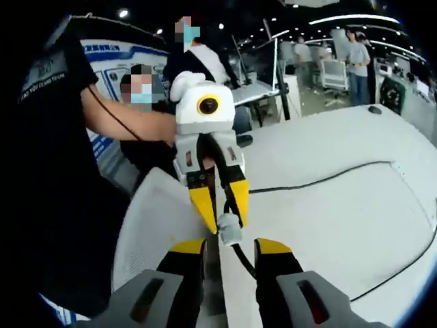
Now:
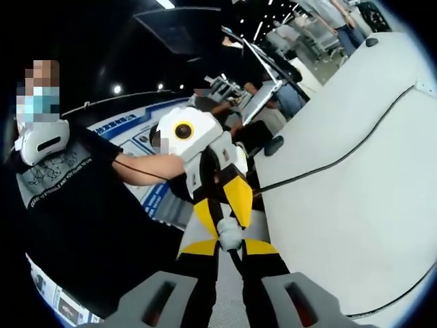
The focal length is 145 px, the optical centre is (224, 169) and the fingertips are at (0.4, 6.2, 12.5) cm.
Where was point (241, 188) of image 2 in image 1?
[246, 192]
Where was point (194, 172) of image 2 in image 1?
[189, 151]
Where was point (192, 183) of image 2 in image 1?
[186, 162]
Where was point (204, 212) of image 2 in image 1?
[203, 201]
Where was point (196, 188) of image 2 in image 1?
[192, 171]
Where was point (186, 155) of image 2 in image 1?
[184, 128]
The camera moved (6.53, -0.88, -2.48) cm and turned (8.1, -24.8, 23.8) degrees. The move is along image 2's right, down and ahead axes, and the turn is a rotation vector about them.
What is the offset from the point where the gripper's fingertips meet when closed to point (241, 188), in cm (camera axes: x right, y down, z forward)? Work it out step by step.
Match in image 1: (246, 192)
Lens distortion: small
Corrected for the turn = (246, 192) rotated by (-8.1, 24.8, -23.8) degrees = (335, 192)
Parallax in x = 335 - 241 = 94 px
Pixels from centre = 335 - 224 = 111 px
Depth = (focal length * move right - pixels from centre * move ahead) / parallax = (145 * 6.53 - 111 * (-2.48)) / 94 = (946.85 - (-275.28)) / 94 = 1222.13 / 94 = 13.0 cm
Right of the camera = (x - centre x) * depth / focal length = (241 - 224) * 13.0 / 145 = 1.5 cm
Down from the camera = (y - centre y) * depth / focal length = (188 - 169) * 13.0 / 145 = 1.7 cm
Offset = (right, down, depth) - fingertips = (1.5, 1.7, 13.0) - (0.4, 6.2, 12.5) = (1.1, -4.5, 0.5) cm
Between the fingers? no
